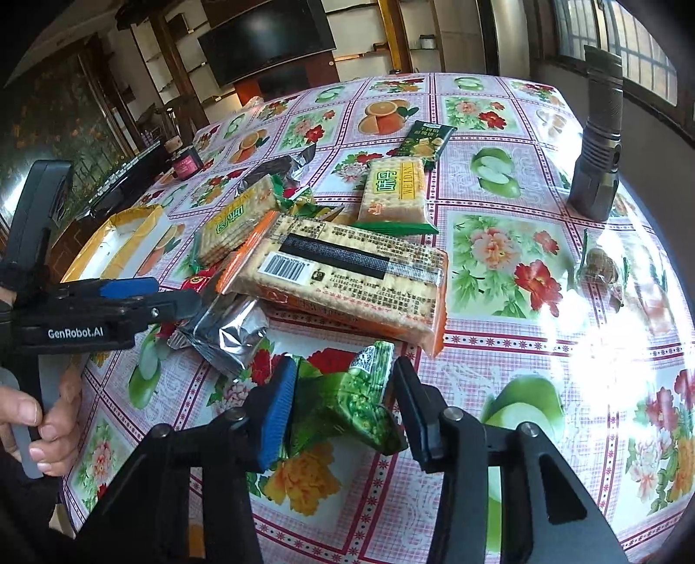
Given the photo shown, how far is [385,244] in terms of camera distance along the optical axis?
0.478ft

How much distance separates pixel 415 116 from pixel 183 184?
0.419 metres

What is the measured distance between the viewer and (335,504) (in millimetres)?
93

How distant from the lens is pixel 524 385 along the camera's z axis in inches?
4.06

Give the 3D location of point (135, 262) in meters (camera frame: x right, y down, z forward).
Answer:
(-0.254, -0.037, 0.253)

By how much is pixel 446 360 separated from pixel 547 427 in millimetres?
65

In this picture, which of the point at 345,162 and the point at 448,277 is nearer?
the point at 448,277

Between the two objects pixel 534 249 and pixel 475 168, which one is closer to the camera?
pixel 534 249

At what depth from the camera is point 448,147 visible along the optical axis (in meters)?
0.243

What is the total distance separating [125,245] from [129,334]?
0.738ft

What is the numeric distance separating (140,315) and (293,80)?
262.0 cm

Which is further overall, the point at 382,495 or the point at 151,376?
the point at 151,376

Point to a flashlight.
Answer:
(602, 130)

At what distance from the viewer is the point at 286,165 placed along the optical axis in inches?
9.72

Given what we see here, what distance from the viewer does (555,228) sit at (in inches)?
6.14

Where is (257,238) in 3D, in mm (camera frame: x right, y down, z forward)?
(-54, -34, 159)

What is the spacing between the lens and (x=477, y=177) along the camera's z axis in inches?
8.32

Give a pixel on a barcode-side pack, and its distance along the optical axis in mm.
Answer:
(352, 278), 134 mm

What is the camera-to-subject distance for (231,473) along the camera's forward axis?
0.051 m

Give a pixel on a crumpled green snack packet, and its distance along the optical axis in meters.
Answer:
(348,404), 0.092 meters
